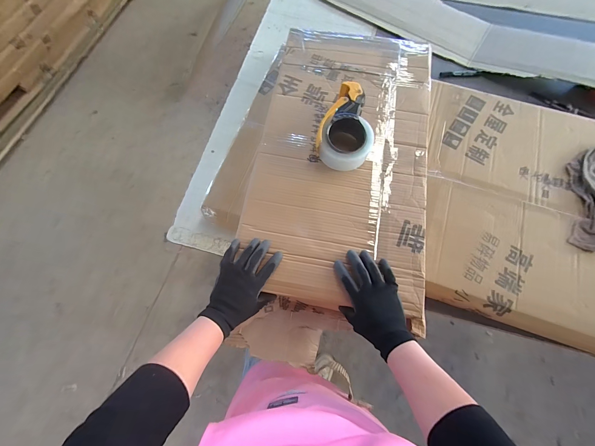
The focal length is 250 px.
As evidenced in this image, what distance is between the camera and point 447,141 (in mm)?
645

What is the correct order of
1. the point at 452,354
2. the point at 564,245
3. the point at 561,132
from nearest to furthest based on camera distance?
1. the point at 564,245
2. the point at 561,132
3. the point at 452,354

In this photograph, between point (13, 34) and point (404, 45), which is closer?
point (404, 45)

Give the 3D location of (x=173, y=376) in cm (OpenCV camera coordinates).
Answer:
(-15.3, 18.9, 31.0)

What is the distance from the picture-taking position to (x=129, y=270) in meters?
1.304

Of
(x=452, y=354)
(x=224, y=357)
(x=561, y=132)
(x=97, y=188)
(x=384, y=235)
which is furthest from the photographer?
(x=97, y=188)

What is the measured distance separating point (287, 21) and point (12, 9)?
1.750 meters

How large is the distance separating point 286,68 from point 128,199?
1.218m

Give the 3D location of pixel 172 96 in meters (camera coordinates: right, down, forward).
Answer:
(-0.947, -0.955, 1.902)

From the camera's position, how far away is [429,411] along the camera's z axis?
31.2 cm

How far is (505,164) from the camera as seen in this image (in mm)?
622

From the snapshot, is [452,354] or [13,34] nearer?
[452,354]

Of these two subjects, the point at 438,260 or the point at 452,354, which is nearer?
the point at 438,260

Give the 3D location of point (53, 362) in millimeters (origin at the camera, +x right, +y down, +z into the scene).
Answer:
(-1119, 639, 1154)

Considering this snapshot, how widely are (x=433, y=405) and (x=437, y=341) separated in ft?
3.184

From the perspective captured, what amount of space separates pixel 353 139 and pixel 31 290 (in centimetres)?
176.0

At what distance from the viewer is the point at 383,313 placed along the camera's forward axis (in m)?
0.427

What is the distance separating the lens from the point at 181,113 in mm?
1571

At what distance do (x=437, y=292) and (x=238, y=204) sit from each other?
481 mm

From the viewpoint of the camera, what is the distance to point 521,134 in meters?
0.645

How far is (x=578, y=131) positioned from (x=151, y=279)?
5.541 feet

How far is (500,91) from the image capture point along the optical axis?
77.2cm

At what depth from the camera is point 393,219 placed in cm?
50.9
